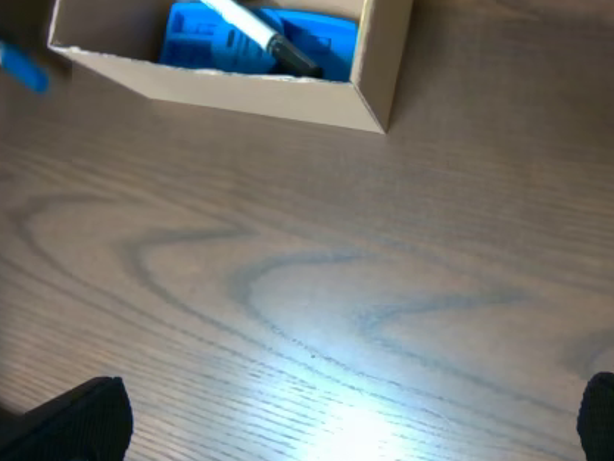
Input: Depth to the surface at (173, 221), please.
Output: Maybe 37.6 centimeters.
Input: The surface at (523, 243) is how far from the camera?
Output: Approximately 29.9 centimeters.
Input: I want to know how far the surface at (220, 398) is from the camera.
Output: The camera is 35.7 centimeters from the surface at (220, 398).
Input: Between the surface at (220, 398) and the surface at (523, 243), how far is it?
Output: roughly 24.2 centimeters
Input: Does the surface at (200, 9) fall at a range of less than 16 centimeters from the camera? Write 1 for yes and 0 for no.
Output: 0
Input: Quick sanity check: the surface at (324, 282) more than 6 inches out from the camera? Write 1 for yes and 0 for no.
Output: 1
